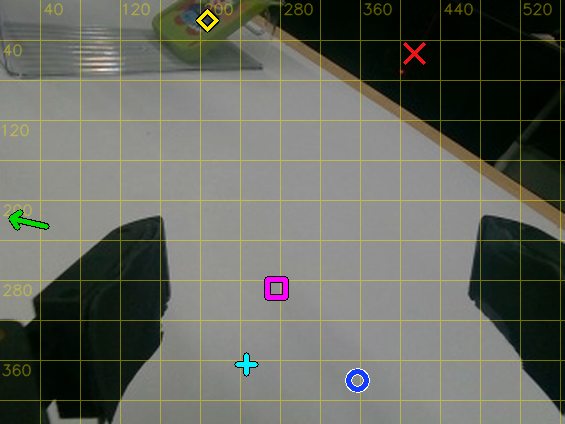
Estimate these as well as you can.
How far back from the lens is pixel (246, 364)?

About 17 cm.

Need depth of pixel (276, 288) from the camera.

About 21 cm.

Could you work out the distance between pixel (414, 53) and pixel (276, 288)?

About 201 cm.

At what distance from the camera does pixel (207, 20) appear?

About 39 cm.

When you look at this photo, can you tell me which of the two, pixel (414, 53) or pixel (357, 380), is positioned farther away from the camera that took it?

Pixel (414, 53).

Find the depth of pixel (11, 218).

About 19 cm.

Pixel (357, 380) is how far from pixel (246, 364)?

About 5 cm.

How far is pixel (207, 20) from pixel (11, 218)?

About 28 cm.

